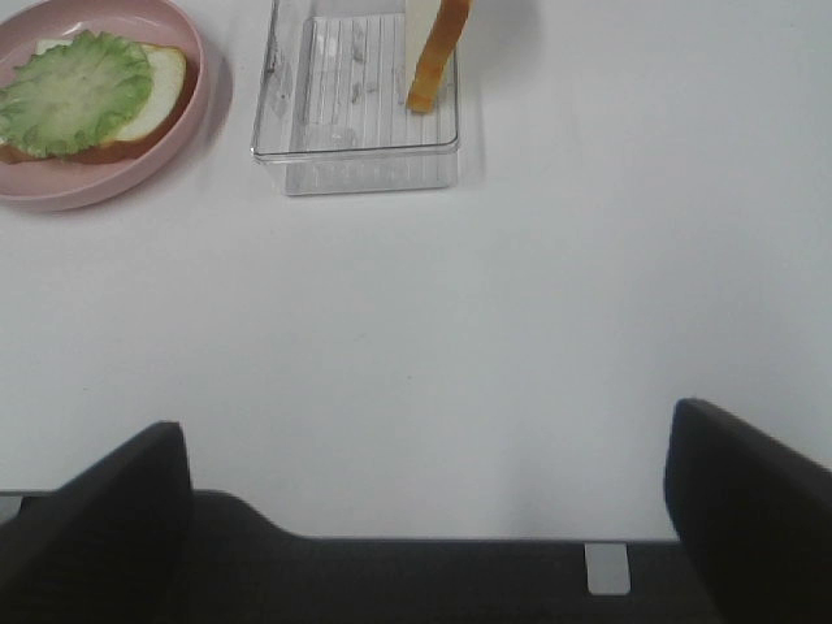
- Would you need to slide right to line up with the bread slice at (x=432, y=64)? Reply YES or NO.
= YES
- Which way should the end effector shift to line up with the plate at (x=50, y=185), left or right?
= left
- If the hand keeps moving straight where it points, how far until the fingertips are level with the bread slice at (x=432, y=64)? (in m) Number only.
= 0.343
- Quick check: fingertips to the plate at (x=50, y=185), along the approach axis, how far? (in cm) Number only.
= 35.8
